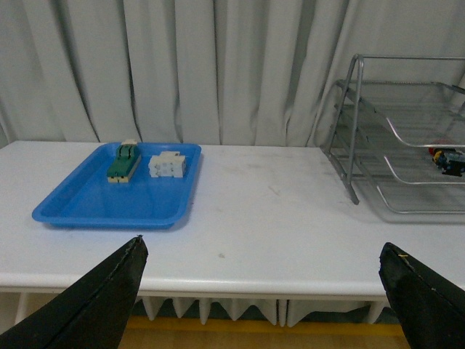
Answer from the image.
**does the tool need to go right to center on the rack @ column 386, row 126**
yep

**How far ahead of the fingertips, in the direction they point, is the rack? Use a full sentence.**
Depth-wise, along the approach, the rack lies in front of the fingers by 366 mm.

